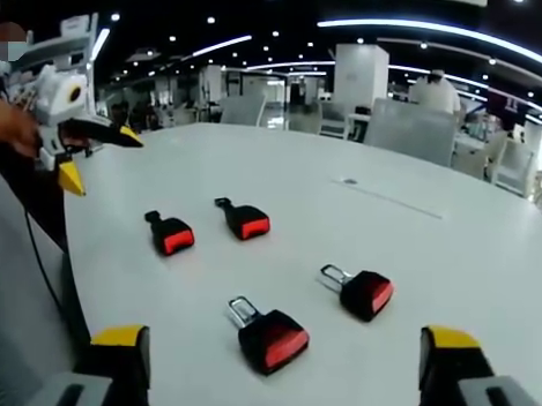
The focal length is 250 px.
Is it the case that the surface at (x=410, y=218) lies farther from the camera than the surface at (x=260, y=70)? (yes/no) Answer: no
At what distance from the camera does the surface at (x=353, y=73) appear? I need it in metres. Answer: 4.43 m
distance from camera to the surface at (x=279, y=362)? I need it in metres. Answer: 0.17 m
